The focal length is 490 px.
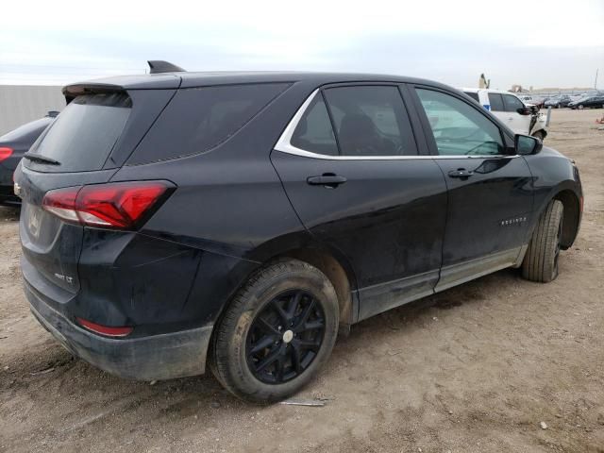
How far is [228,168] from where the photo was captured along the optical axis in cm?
227

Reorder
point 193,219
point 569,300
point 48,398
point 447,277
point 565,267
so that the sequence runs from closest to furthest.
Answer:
point 193,219 → point 48,398 → point 447,277 → point 569,300 → point 565,267

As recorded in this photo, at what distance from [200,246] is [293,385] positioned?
1013mm

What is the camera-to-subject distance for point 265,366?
253 centimetres

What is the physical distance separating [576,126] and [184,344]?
27.3 m

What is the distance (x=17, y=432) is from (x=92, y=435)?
385mm

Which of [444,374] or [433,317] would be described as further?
[433,317]

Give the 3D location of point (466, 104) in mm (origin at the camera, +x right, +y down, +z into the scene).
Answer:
(1194, -886, 3557)

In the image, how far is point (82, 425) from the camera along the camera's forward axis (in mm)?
2498

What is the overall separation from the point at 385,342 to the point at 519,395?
35.5 inches

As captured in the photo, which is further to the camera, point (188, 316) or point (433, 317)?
point (433, 317)

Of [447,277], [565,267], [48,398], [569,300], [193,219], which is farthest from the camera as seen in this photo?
[565,267]

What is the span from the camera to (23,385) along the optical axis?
9.34 feet

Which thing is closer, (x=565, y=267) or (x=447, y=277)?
(x=447, y=277)

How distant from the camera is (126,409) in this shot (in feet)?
8.62

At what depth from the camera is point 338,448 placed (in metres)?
2.31

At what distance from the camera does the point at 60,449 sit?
233cm

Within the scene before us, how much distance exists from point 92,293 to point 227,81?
1195mm

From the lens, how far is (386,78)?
3119mm

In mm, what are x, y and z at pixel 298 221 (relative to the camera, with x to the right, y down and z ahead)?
(-16, -26, 2424)

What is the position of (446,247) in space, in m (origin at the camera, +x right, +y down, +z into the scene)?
(0.96, 0.14, 3.24)

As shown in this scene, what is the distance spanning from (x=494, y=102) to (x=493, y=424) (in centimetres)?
1183

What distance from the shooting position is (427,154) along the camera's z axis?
3145mm
